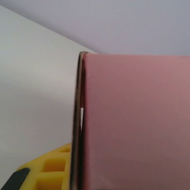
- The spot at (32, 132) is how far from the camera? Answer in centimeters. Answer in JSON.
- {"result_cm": 25.0}
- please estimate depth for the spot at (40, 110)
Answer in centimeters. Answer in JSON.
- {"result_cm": 28.6}
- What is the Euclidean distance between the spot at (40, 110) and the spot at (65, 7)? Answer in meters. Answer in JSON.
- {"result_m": 0.369}
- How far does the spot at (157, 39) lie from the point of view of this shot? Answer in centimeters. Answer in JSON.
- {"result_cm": 59.4}
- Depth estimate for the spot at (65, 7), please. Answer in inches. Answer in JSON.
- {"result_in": 19.2}
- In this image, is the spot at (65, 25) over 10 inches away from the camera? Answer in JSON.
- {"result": true}
